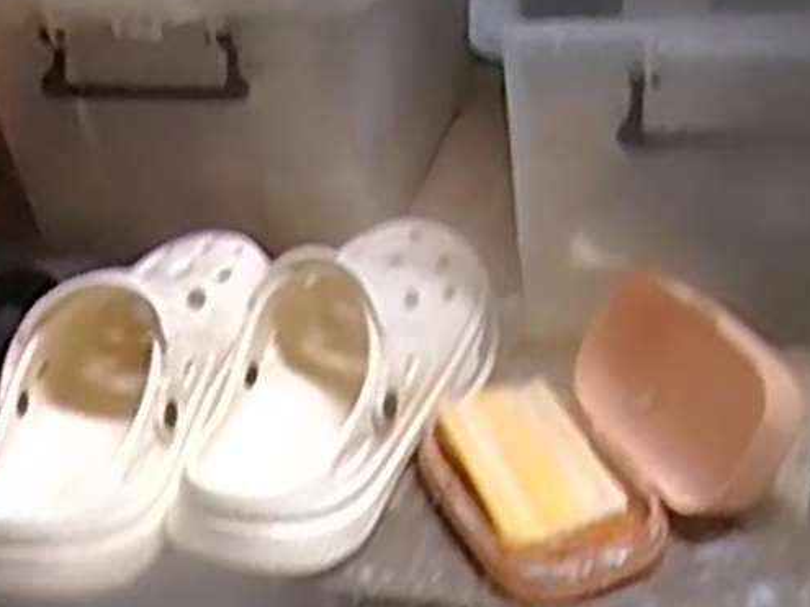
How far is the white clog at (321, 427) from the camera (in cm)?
70.9
